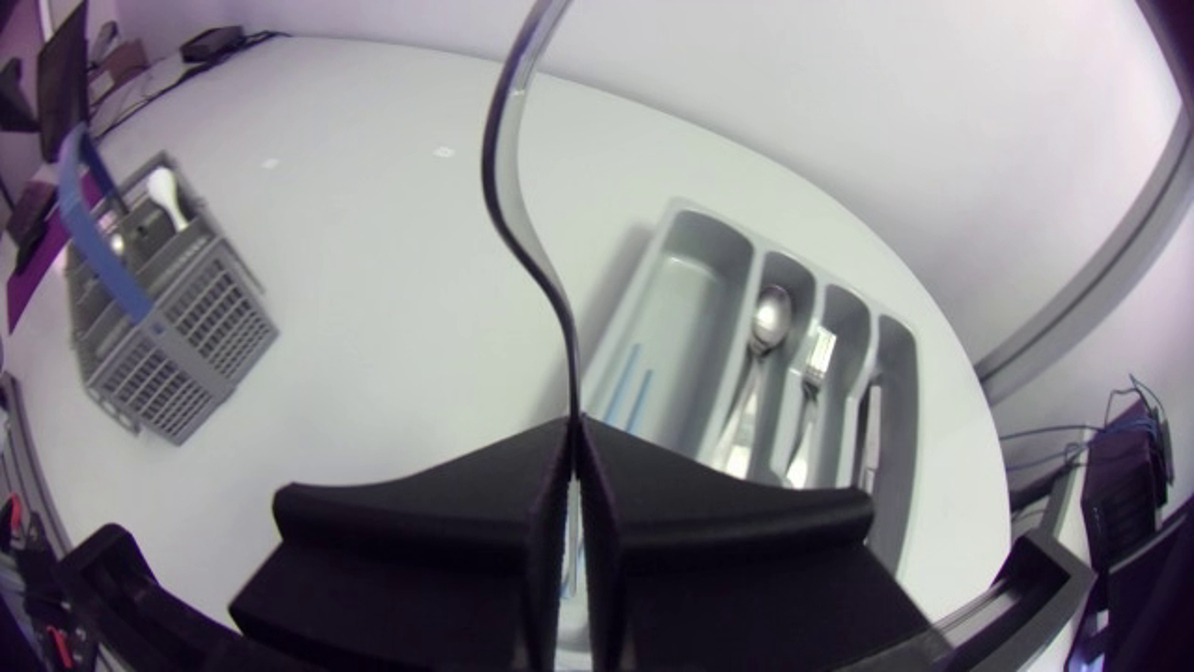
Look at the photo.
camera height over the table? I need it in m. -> 0.282 metres
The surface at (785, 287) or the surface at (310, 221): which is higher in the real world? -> the surface at (785, 287)
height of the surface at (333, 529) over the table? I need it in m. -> 0.232 metres
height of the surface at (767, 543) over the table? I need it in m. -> 0.238 metres
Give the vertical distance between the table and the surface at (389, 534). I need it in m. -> 0.233 metres
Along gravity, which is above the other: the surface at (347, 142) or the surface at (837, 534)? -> the surface at (837, 534)
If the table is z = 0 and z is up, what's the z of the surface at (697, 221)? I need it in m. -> 0.050 metres
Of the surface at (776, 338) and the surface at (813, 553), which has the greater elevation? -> the surface at (813, 553)
